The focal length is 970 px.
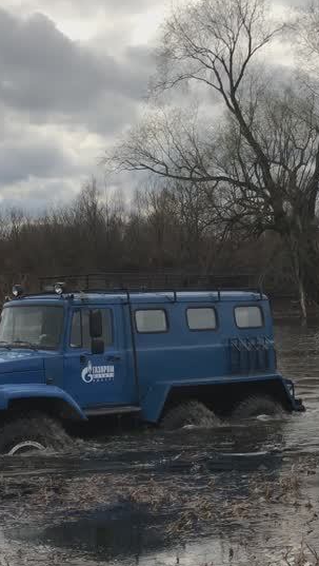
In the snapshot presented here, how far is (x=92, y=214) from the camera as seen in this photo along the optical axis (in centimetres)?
6232

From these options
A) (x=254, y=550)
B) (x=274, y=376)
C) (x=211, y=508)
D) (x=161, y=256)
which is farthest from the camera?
(x=161, y=256)

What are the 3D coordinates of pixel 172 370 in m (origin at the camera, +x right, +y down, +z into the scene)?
(0.18, 1.29, 14.50)

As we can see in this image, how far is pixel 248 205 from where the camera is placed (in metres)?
47.8

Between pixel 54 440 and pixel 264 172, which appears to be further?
pixel 264 172

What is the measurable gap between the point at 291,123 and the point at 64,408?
38.5 meters

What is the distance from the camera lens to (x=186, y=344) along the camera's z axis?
14.8 metres

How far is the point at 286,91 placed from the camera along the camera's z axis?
49.6 meters

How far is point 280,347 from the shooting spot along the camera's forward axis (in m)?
32.9

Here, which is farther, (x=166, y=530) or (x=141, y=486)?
(x=141, y=486)

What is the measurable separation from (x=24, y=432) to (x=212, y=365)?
153 inches

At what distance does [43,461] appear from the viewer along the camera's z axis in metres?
12.0

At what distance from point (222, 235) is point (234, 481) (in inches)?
1443

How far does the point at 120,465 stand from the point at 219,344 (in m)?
3.35

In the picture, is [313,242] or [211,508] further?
[313,242]

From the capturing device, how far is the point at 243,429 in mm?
15039

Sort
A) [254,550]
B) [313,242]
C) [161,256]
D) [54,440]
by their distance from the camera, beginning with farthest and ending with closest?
[161,256], [313,242], [54,440], [254,550]

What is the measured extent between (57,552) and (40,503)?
1935mm

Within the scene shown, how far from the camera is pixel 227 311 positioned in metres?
15.5

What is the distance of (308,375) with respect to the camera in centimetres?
2441

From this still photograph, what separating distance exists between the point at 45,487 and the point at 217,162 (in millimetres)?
38310

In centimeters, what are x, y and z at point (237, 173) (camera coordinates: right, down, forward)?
(385, -543, 4823)

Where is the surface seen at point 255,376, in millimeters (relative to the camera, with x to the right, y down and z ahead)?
(1501, 1468, 15550)
